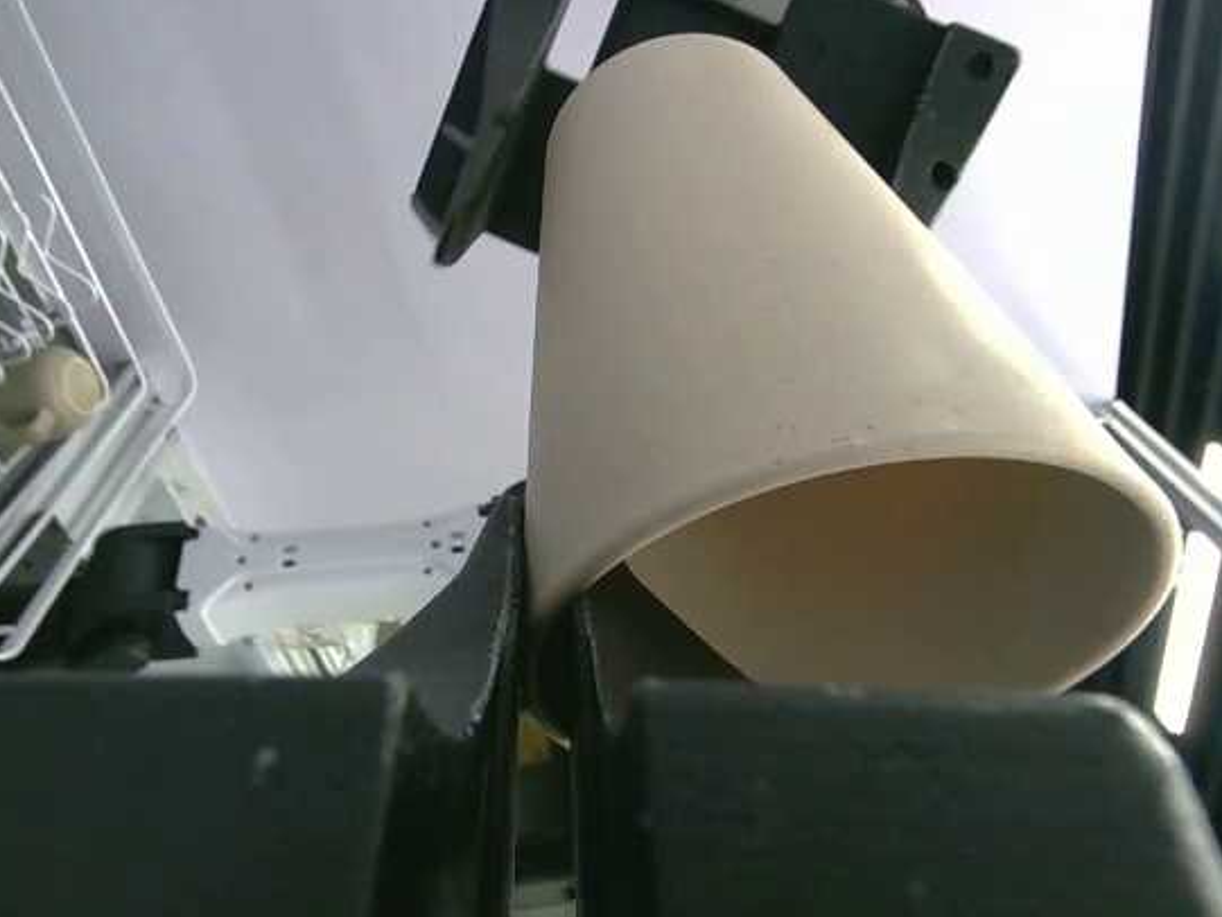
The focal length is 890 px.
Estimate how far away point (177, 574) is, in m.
0.551
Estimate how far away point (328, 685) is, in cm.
3.4
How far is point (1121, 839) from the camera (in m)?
0.030
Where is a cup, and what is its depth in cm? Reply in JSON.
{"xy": [50, 394], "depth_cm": 57.7}
